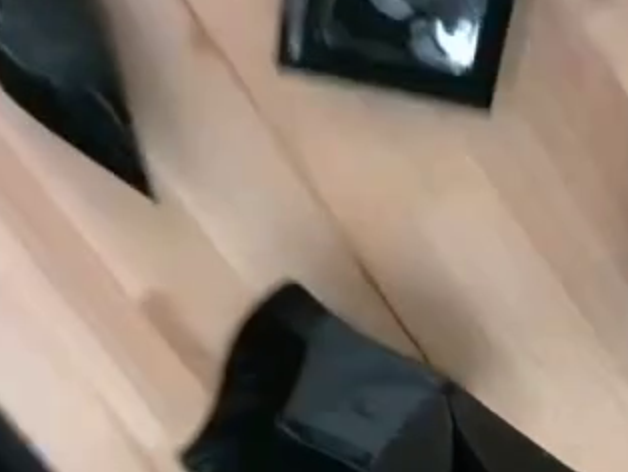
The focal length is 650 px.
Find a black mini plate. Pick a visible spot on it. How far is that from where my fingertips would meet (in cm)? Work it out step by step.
Where the fingertips would meet: pixel (460, 432), depth ≈ 10.9 cm
Black mini plate: pixel (391, 25), depth ≈ 17.1 cm
Forward = object depth - fingertip depth = 17.1 - 10.9 = 6.2 cm
Right of the fingertips ≈ -1.2 cm
Down from the fingertips ≈ -9.7 cm
Distance = √(forward² + right² + down²) = √(6.2² + (-1.2)² + (-9.7)²) = 11.6 cm
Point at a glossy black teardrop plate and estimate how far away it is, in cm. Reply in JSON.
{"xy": [39, 15], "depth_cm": 19.8}
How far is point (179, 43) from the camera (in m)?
0.20
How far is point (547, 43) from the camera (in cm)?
17.4
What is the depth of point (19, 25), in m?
0.20
